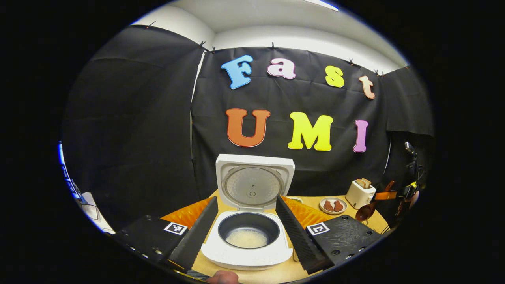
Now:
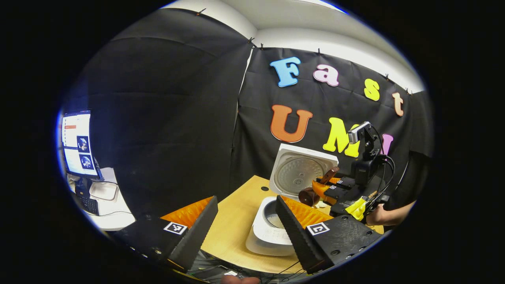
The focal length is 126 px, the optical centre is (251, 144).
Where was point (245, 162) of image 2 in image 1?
[209, 174]
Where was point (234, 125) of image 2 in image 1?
[191, 137]
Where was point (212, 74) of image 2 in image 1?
[160, 87]
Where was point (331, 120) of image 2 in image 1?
[293, 115]
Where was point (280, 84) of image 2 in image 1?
[232, 86]
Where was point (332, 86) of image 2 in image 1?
[289, 79]
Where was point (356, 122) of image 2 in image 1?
[322, 113]
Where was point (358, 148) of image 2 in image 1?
[329, 141]
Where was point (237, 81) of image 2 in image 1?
[188, 90]
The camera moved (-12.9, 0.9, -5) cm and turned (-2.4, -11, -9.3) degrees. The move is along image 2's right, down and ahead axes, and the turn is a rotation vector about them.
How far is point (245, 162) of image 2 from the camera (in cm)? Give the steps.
In image 1: (209, 174)
Lens distortion: too large to triangulate
Depth ≈ 105.1 cm
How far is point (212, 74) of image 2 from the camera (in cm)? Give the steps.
In image 1: (160, 87)
Lens distortion: too large to triangulate
Depth ≈ 68.5 cm
